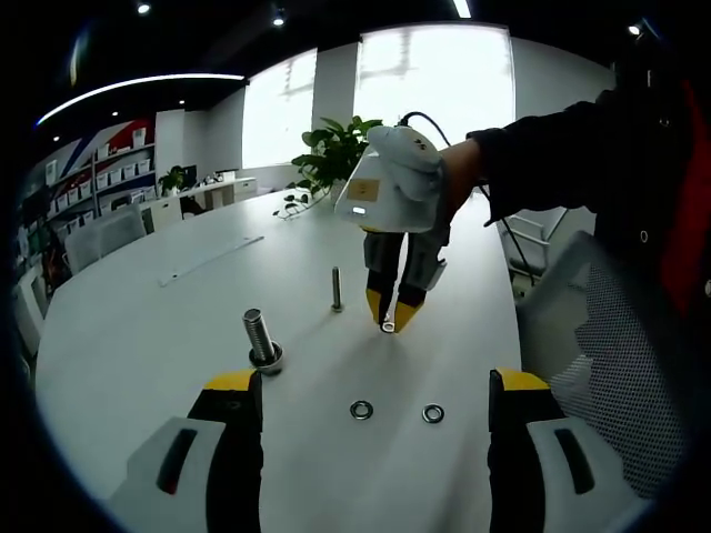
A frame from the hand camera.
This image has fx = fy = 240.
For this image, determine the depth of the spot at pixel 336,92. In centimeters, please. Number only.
226.8

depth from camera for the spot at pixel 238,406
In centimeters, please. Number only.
6.6

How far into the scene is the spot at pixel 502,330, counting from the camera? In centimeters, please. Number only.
27.2

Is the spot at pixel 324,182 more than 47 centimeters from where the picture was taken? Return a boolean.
true

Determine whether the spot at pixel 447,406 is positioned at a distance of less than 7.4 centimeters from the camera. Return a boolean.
false

